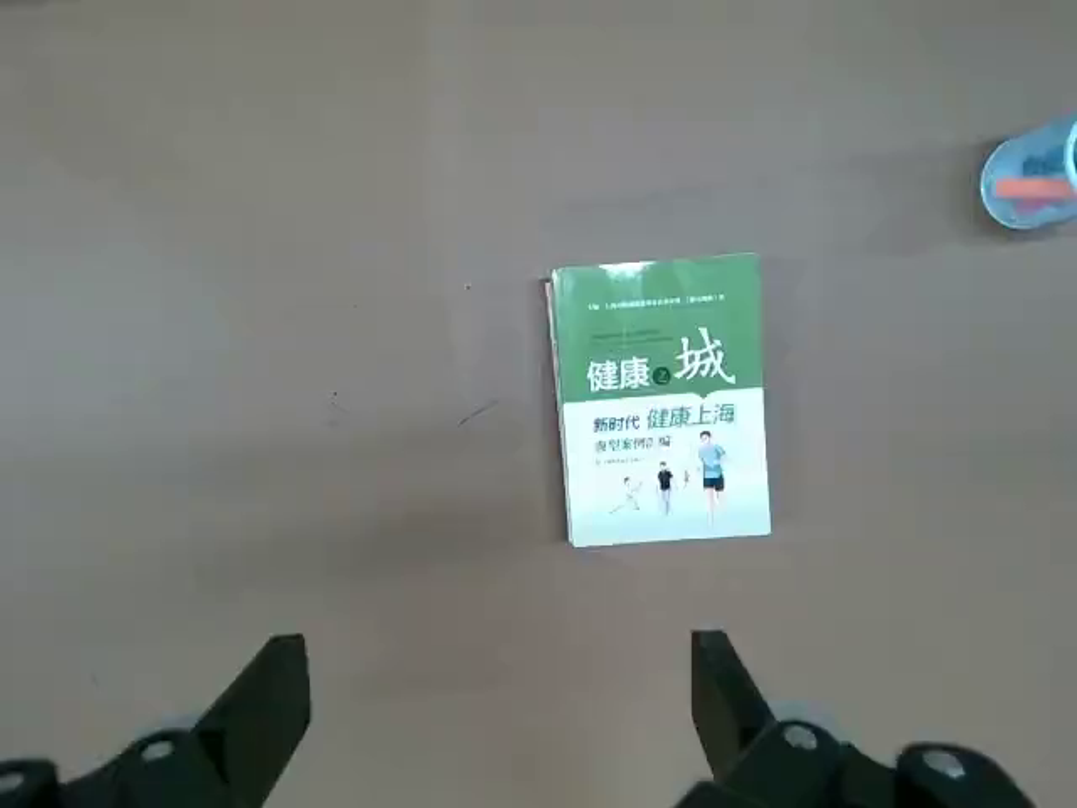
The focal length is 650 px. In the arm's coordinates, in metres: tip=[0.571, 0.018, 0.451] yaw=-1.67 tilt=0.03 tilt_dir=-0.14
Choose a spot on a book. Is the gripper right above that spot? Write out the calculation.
Book: at (657, 340)
Where the gripper would land: (532, 427)
Gap right in the image ≈ 0.106 m
Gap up in the image ≈ 0.078 m
Image right, in the arm's axes = (cos(yaw), sin(yaw)) = (cos(-1.67), sin(-1.67)) = (-0.099, -0.995)
Image up, in the arm's axes = (-sin(yaw), cos(yaw)) = (0.995, -0.099)
Move = gap right × image right + gap up × image up = 0.106 × (-0.099, -0.995) + 0.078 × (0.995, -0.099) = (0.067, -0.113) m
Target = tip + move = (0.571, 0.018) + (0.067, -0.113) = (0.638, -0.095) m
Length of the move = √(0.067² + (-0.113)²) = 0.131 m
Lined up (within 0.02 m)? 0.131 ≥ 0.02, so no
